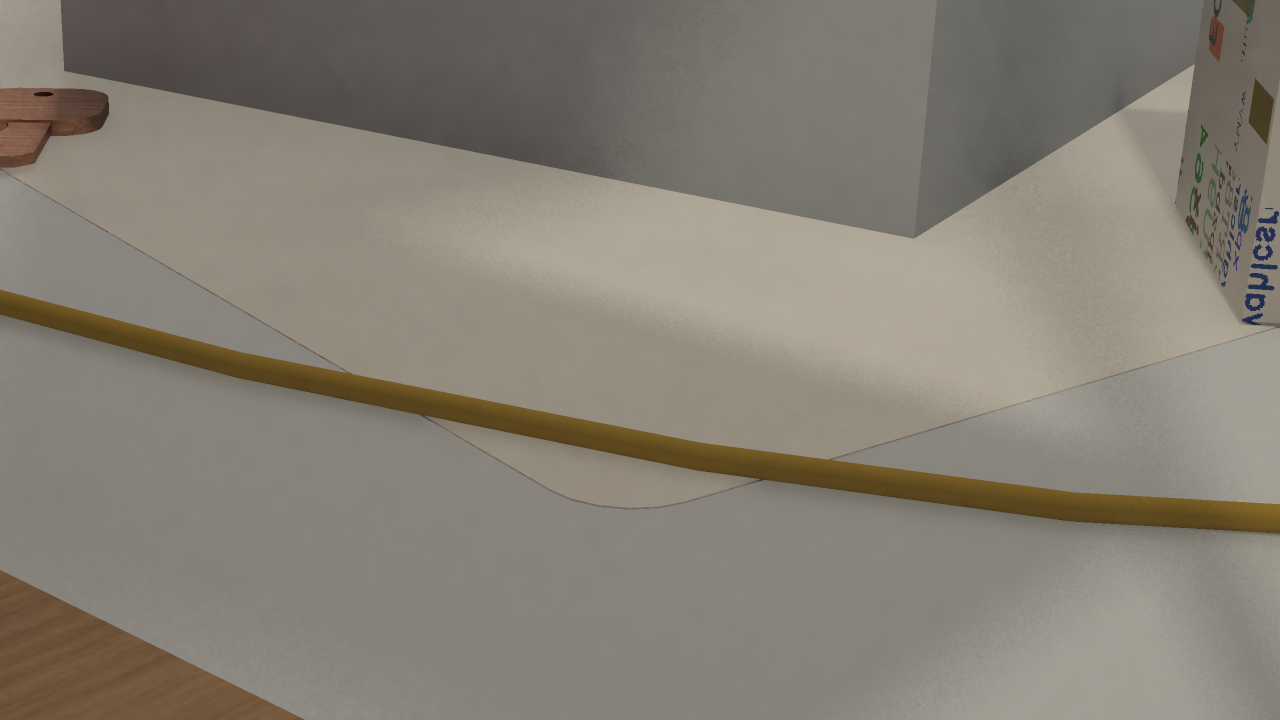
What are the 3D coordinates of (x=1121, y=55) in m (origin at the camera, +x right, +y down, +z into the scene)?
(0.106, -0.067, 0.458)

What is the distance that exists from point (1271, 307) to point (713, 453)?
0.370 ft

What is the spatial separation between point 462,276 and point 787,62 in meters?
0.075

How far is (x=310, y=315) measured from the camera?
0.315m

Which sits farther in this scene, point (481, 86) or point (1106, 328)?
point (481, 86)

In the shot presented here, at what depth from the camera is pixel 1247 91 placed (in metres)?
0.338

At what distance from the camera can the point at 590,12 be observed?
386 millimetres

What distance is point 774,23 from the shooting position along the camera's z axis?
368mm

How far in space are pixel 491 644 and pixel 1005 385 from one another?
10.8 cm

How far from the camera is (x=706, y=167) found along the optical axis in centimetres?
38.3

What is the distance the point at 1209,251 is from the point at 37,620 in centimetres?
23.3

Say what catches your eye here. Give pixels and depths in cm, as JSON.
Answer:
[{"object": "key", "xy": [45, 119], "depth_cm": 40.4}]

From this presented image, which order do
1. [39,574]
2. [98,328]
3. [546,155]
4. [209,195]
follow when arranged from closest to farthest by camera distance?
[39,574] < [98,328] < [209,195] < [546,155]

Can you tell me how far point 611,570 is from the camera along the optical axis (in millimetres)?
239

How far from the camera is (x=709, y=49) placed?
0.376 meters

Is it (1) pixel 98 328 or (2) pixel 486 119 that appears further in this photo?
(2) pixel 486 119

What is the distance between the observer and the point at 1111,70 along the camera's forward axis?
0.454 m

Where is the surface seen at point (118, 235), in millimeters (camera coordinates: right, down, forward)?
(-87, -21, 348)
